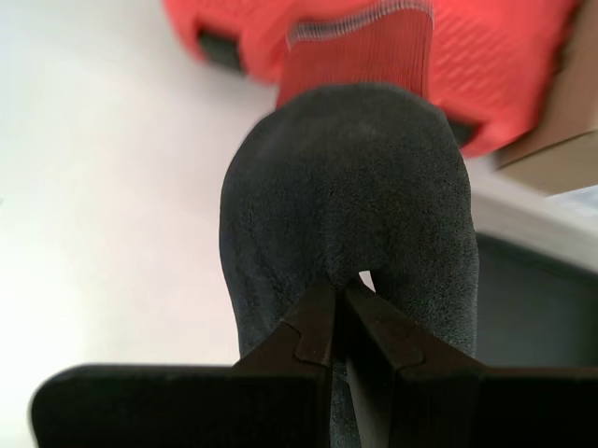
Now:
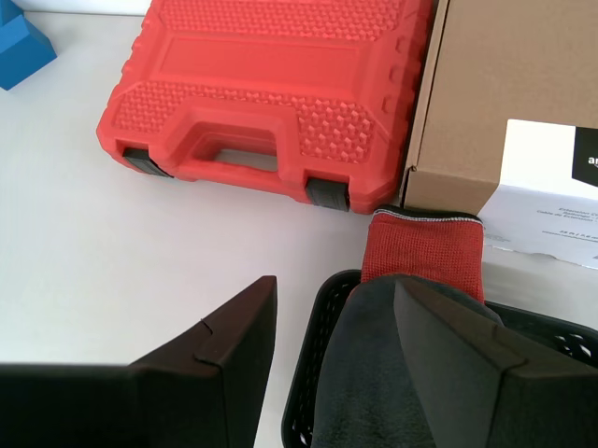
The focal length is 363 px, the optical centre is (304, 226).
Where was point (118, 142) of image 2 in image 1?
[197, 18]
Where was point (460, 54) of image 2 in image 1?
out of view
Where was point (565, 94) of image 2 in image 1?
out of view
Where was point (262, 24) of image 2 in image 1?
out of view
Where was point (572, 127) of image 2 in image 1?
out of view
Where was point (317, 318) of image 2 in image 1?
hidden
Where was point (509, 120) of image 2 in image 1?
out of view
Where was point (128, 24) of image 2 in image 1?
out of view
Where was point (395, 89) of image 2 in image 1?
[550, 26]
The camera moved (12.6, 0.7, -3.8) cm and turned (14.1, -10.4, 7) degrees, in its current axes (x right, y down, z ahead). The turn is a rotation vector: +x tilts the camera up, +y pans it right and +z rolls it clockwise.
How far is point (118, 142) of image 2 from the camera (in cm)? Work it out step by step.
Same point in image 1: (197, 18)
Lens distortion: small
Corrected for the turn = (197, 18) rotated by (-14.1, 10.4, -7) degrees = (256, 138)
Shift in x = 256 - 118 = 138 px
Pixels from centre = 256 - 304 = -48 px
Depth = (focal length * move right - pixels from centre * move ahead) / shift = (363 * 12.6 - (-48) * (-3.8)) / 138 = (4573.8 - 182.4) / 138 = 4391.4 / 138 = 31.8 cm
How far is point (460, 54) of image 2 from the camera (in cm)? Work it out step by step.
Same point in image 1: out of view, so can't triangulate
Depth by eye ≈ 23.2 cm
